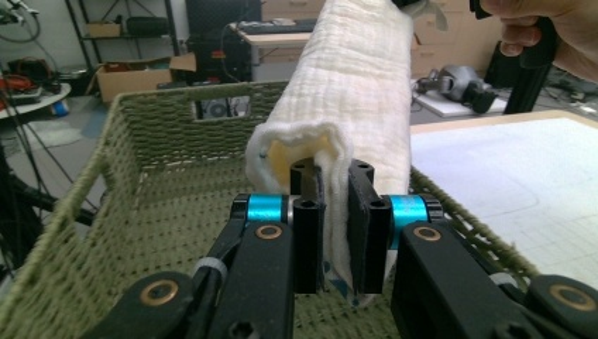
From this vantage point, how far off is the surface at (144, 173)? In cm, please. around 43.7 centimetres
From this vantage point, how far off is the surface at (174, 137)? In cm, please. around 43.3 centimetres
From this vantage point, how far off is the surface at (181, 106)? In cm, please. around 41.4 centimetres
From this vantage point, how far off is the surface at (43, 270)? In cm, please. around 16.8 centimetres
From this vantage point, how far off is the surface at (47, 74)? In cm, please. around 239.2 centimetres
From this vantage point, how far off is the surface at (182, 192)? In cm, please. around 40.1 centimetres
